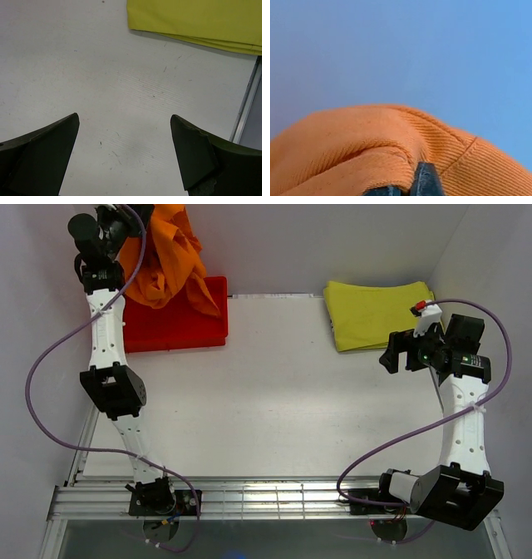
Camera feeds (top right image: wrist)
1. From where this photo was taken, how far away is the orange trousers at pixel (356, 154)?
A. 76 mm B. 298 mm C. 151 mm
C
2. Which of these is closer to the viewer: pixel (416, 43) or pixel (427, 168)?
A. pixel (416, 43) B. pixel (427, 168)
B
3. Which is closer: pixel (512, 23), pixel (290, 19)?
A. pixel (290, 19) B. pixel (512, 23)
A
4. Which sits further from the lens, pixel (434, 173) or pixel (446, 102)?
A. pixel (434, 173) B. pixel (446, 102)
B
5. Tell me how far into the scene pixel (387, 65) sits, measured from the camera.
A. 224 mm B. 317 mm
B
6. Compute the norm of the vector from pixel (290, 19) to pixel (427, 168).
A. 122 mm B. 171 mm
B
